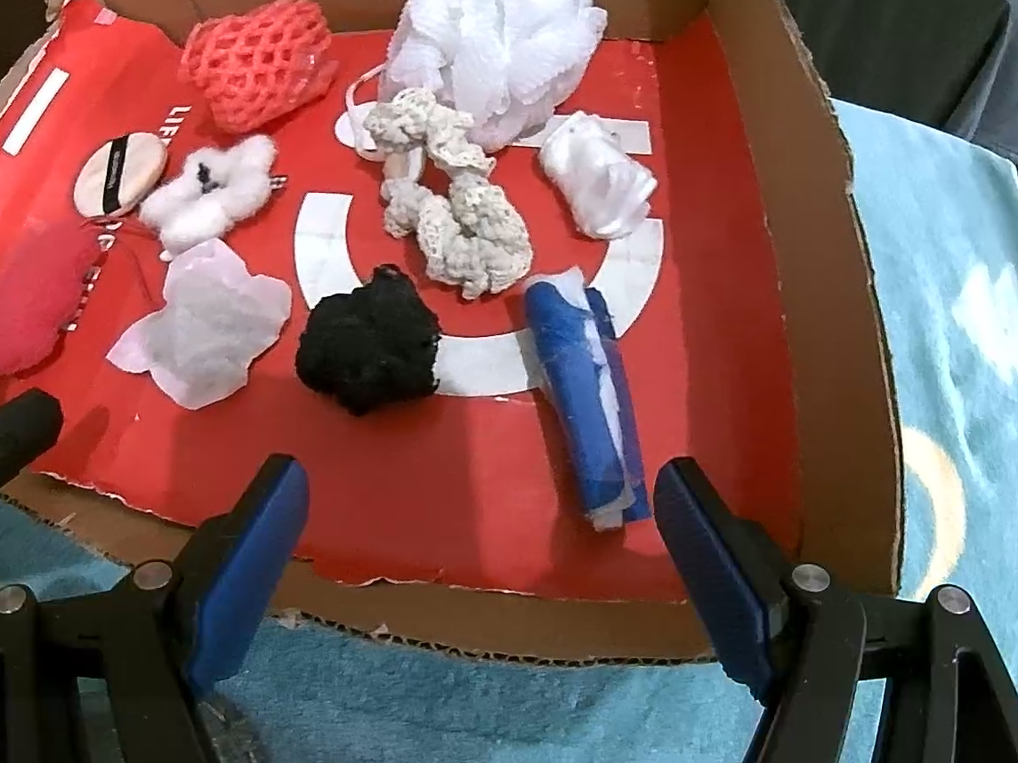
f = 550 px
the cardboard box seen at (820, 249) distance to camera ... 12.2 centimeters
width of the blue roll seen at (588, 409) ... 2.1 centimeters
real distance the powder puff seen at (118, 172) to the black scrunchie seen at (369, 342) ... 17.6 centimeters
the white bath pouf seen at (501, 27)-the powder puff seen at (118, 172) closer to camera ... The white bath pouf
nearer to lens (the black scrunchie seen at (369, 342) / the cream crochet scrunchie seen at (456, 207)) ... The black scrunchie
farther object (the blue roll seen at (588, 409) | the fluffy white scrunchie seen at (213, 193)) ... The fluffy white scrunchie
